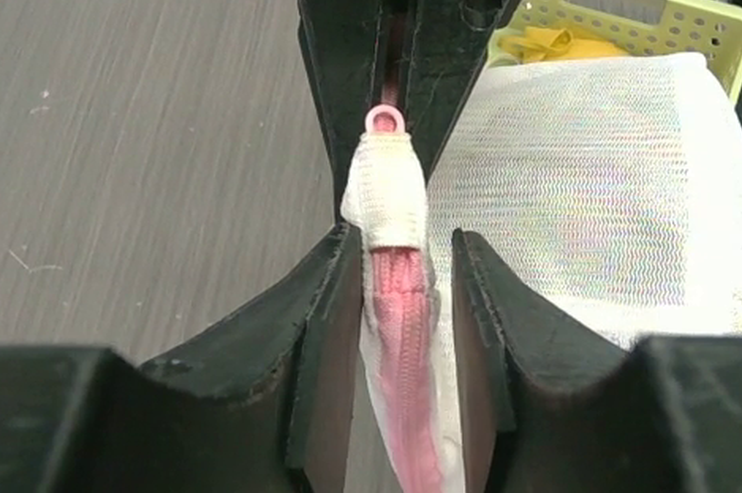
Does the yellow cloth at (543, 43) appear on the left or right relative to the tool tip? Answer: right
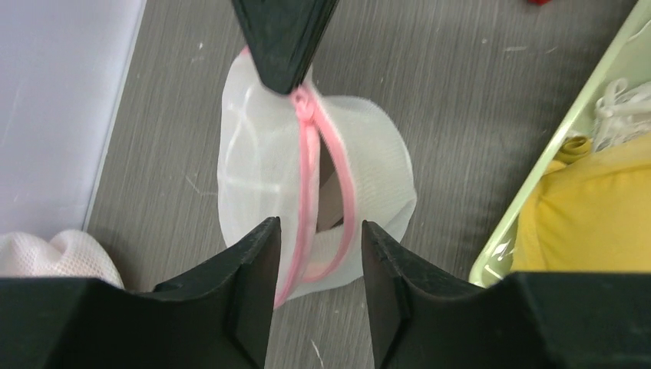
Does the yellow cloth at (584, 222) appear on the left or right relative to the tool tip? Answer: right
